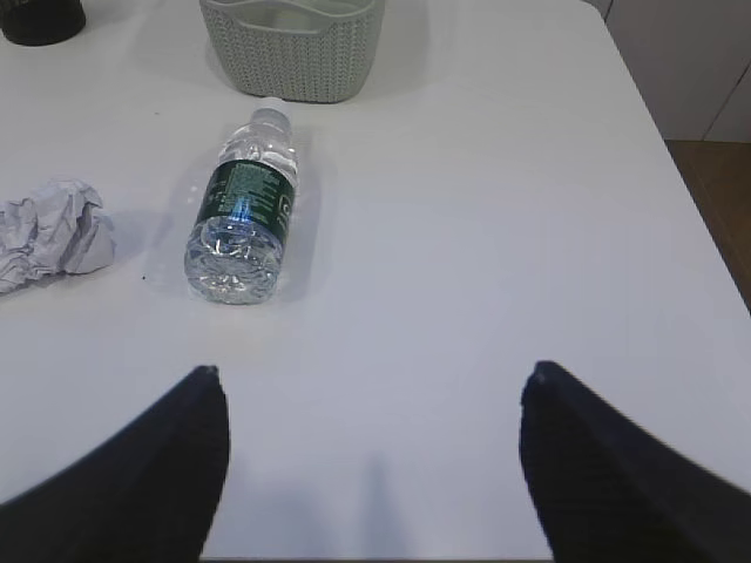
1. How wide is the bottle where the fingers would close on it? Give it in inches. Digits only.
2.3
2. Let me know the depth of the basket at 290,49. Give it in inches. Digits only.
18.7
